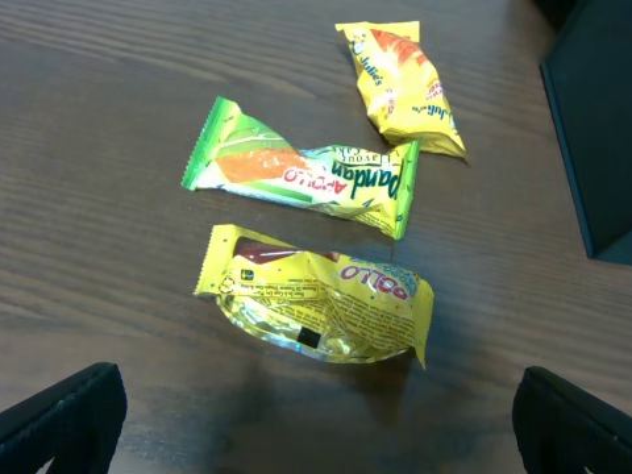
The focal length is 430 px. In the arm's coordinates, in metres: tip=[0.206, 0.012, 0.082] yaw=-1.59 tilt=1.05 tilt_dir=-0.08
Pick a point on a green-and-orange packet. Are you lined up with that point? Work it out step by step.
Green-and-orange packet: at (346, 182)
Where the gripper would land if lowered straight down: (290, 448)
Error right in the image ≈ 0.024 m
Error up in the image ≈ 0.123 m
Image right, in the arm's axes = (cos(yaw), sin(yaw)) = (cos(-1.59), sin(-1.59)) = (-0.019, -1.000)
Image up, in the arm's axes = (-sin(yaw), cos(yaw)) = (1.000, -0.019)
Move = error right · image right + error up · image up = 0.024 · (-0.019, -1.000) + 0.123 · (1.000, -0.019) = (0.123, -0.026) m
Goal = tip + move = (0.206, 0.012) + (0.123, -0.026) = (0.329, -0.014) m
Length of the move = √(0.123² + (-0.026)²) = 0.126 m
Lined up (within 0.02 m)? 0.126 ≥ 0.02, so no
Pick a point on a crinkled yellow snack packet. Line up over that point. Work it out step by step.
Crinkled yellow snack packet: at (337, 307)
Where the gripper would land if lowered straight down: (290, 448)
Error right in the image ≈ 0.017 m
Error up in the image ≈ 0.052 m
Image right, in the arm's axes = (cos(yaw), sin(yaw)) = (cos(-1.59), sin(-1.59)) = (-0.019, -1.000)
Image up, in the arm's axes = (-sin(yaw), cos(yaw)) = (1.000, -0.019)
Move = error right · image right + error up · image up = 0.017 · (-0.019, -1.000) + 0.052 · (1.000, -0.019) = (0.052, -0.018) m
Goal = tip + move = (0.206, 0.012) + (0.052, -0.018) = (0.258, -0.006) m
Length of the move = √(0.052² + (-0.018)²) = 0.055 m
Lined up to begin with (within 0.02 m)? 0.055 ≥ 0.02, so no
